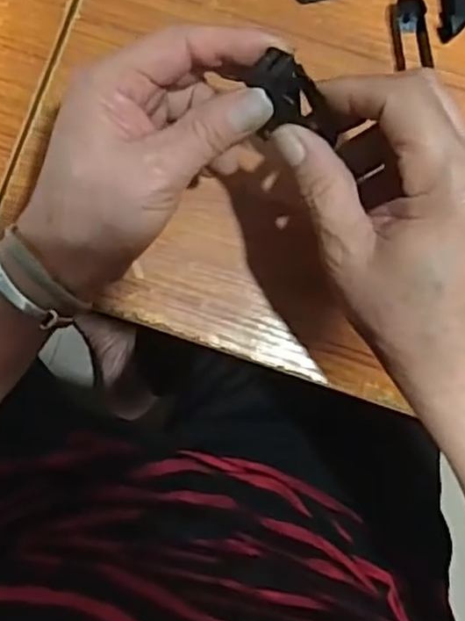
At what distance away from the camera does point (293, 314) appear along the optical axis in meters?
0.36

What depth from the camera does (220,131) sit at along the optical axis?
27.7cm

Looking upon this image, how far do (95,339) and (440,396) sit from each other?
25.20 inches

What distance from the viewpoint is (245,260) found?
1.196ft

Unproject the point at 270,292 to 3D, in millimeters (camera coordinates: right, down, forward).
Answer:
(19, -11, 365)

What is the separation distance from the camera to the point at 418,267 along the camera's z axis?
0.26 meters

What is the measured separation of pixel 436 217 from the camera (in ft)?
0.83

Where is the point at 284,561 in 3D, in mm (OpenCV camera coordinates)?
(24, 123, 360)

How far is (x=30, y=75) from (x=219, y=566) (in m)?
0.27

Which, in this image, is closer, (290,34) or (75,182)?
(75,182)

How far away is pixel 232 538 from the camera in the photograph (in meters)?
0.37

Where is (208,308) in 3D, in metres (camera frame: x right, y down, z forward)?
(-0.014, -0.002, 0.362)

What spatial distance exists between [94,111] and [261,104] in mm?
69

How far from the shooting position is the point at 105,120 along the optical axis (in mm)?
264

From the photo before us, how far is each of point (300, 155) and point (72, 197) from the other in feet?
0.32

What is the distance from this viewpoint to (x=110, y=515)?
382mm

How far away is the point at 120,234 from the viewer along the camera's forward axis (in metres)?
0.27

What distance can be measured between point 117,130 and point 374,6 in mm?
197

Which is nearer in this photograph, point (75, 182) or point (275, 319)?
point (75, 182)

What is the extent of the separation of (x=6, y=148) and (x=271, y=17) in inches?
6.60
